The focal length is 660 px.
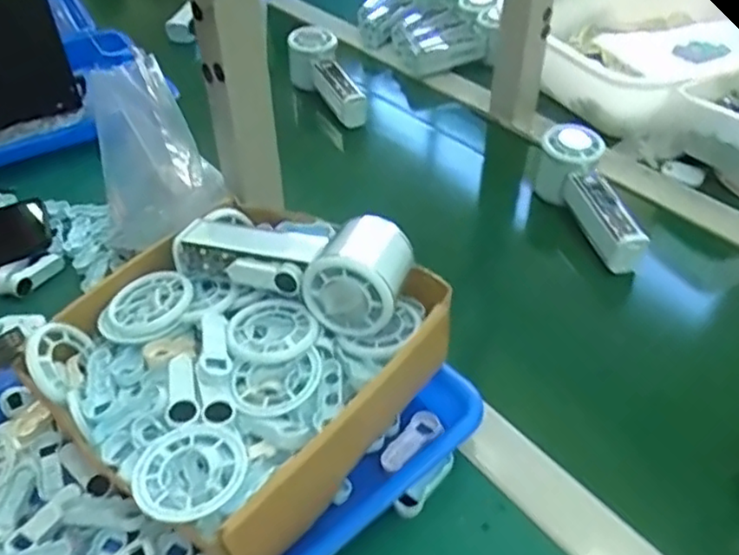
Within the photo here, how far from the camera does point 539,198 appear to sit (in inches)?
24.95

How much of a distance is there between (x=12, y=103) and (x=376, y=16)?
1.488 feet

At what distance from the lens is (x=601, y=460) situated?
1034 millimetres

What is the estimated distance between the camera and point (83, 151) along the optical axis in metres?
0.709

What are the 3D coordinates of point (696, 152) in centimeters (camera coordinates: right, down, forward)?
(32.0, -12.3, 64.4)

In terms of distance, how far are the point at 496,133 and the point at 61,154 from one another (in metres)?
0.478

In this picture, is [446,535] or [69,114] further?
[69,114]

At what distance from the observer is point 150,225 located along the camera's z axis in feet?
1.780

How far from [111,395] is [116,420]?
2.0 cm

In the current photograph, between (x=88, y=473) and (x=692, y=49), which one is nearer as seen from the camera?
(x=88, y=473)

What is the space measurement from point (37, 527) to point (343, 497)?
0.182 metres

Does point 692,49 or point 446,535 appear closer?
point 446,535

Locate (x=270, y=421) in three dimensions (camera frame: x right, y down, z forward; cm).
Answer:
(-5.6, 8.1, 37.1)

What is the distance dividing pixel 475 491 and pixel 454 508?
0.017 metres

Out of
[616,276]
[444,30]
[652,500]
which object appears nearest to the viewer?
[616,276]

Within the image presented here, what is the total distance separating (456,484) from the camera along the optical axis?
0.413 m

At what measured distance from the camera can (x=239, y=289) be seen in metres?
0.440

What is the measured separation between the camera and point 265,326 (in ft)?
1.395

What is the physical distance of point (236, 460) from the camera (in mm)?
345

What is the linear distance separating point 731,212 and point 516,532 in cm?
37.2

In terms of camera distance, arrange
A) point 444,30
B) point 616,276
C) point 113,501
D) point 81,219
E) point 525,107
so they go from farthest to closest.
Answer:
1. point 444,30
2. point 525,107
3. point 81,219
4. point 616,276
5. point 113,501

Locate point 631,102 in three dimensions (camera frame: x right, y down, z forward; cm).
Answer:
(26.5, -17.7, 66.8)

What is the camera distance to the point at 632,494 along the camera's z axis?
1.021 meters
